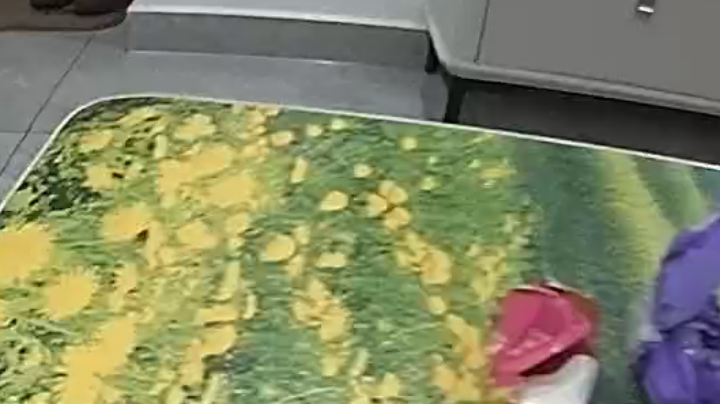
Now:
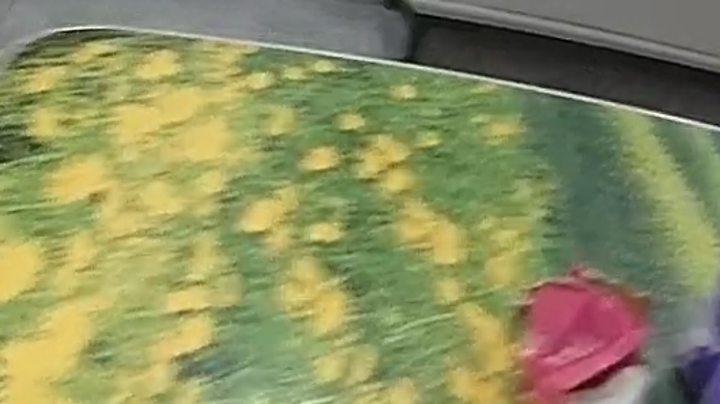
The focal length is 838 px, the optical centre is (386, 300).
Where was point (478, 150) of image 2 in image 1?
[471, 191]
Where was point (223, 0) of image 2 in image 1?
[271, 69]
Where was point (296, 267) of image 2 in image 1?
[307, 288]
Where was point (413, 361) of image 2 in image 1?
[400, 360]
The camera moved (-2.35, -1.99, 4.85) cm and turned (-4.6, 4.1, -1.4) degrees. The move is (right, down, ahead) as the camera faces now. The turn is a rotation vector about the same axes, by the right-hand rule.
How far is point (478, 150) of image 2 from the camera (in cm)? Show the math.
Same point in image 1: (471, 191)
Lens distortion: small
Without the rotation = (471, 191) rotated by (4.6, -4.1, 1.4) degrees = (415, 124)
Shift in x = 415 - 478 = -63 px
Pixels from centre = 415 - 386 = 29 px
Depth = (focal length × move right - pixels from centre × move ahead) / shift = (838 × (-2.35) - 29 × 4.85) / (-63) = (-1969.3 - 140.65) / (-63) = -2109.95 / (-63) = 33.5 cm
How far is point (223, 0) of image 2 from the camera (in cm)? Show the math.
Same point in image 1: (271, 69)
Lens distortion: too large to triangulate
Estimated depth ≈ 150.5 cm
